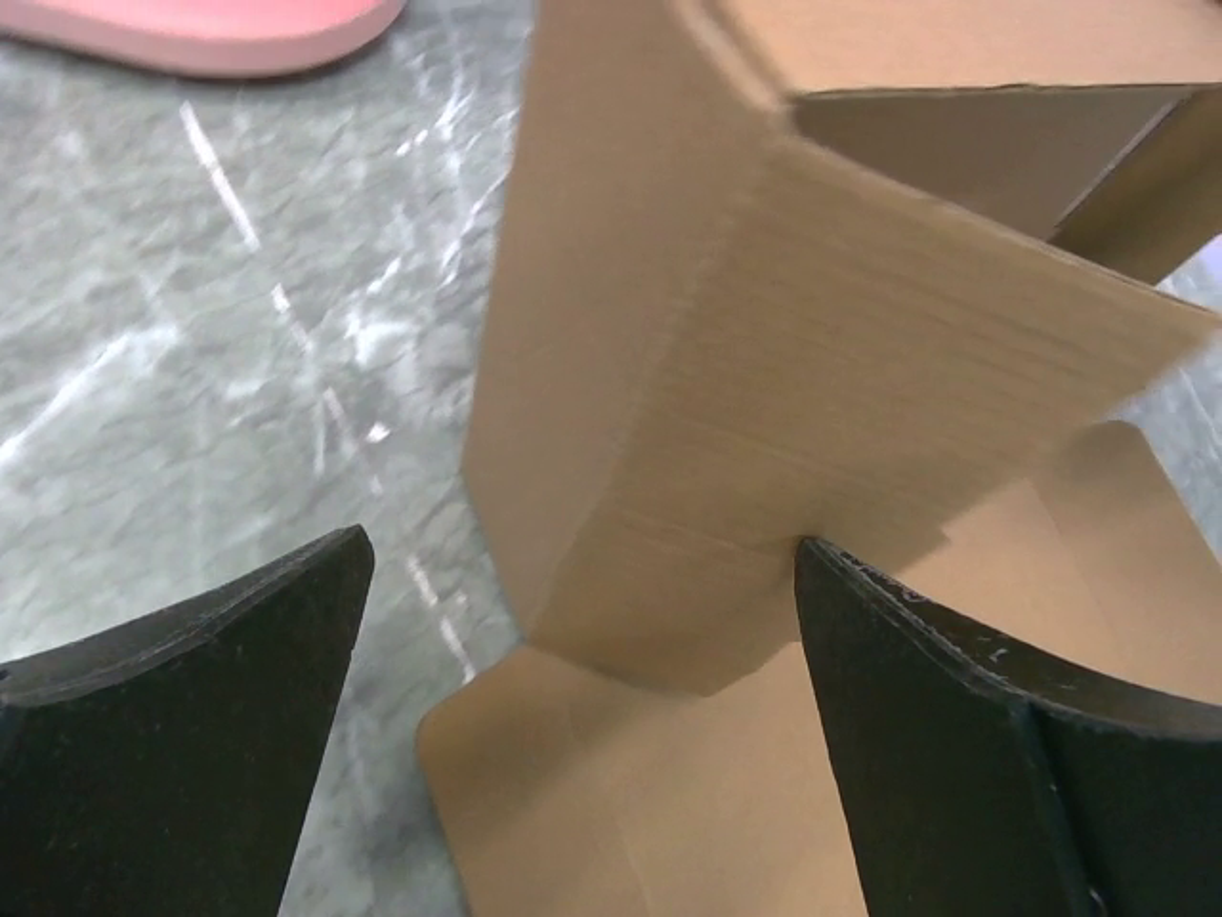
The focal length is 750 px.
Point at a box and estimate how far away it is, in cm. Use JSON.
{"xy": [833, 249], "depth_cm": 9.2}
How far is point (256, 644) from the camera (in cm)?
10.4
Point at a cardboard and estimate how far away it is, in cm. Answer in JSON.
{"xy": [757, 344], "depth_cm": 10.7}
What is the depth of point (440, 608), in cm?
23.4
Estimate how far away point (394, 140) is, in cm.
29.0
